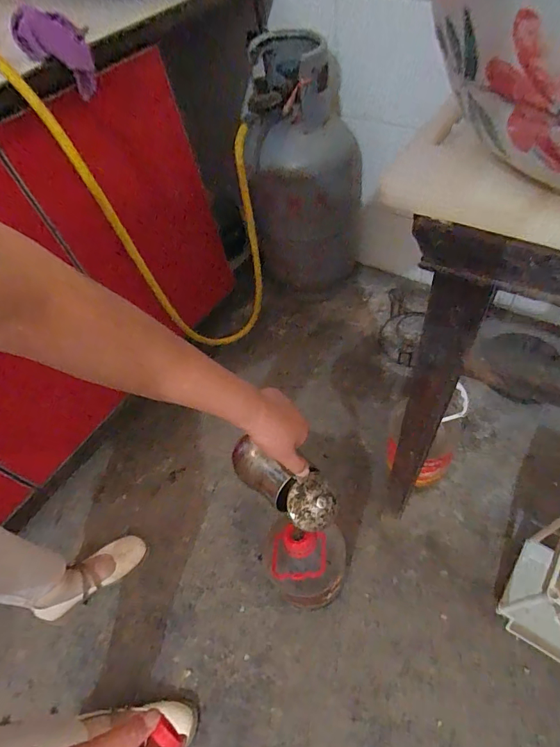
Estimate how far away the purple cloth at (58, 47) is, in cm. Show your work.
Endpoints: (12, 14), (96, 77)
Actual size: about 17.5 cm
Size in the image = sqrt((96 - 12)^2 + (77 - 14)^2) = 105 px
Focal length: about 400 px
Depth = focal length * actual size / size in the image = 400 * 17.5 / 105 = 66.7 cm
